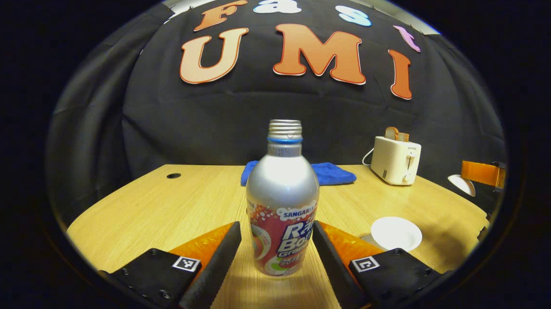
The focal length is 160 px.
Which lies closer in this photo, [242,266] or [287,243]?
[287,243]

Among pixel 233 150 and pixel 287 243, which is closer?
pixel 287 243

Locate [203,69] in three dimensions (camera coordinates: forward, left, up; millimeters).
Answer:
(483, 287, 394)

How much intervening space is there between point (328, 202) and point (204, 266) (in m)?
0.311

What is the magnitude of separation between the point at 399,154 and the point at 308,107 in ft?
1.271

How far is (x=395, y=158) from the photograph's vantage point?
41.2 cm

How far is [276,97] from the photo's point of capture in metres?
0.526

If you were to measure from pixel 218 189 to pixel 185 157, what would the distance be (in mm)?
310

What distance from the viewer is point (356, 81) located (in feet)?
1.627

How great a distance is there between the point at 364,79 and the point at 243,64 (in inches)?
19.27

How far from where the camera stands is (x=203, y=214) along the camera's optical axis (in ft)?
0.893

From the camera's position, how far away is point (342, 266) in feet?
0.210

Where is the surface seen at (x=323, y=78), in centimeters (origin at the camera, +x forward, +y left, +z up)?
(50.8, -18.5, 33.7)

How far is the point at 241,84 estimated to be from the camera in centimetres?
50.5

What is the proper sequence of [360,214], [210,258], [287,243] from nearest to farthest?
[210,258], [287,243], [360,214]

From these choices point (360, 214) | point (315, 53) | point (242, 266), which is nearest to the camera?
point (242, 266)

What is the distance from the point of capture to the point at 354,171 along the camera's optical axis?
0.579 meters

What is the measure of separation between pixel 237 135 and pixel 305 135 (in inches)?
10.11

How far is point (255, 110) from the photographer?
53.7cm

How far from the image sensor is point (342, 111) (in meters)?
0.548

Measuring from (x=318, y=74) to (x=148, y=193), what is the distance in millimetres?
727

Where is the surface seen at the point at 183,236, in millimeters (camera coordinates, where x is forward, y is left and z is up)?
(192, 158, -158)
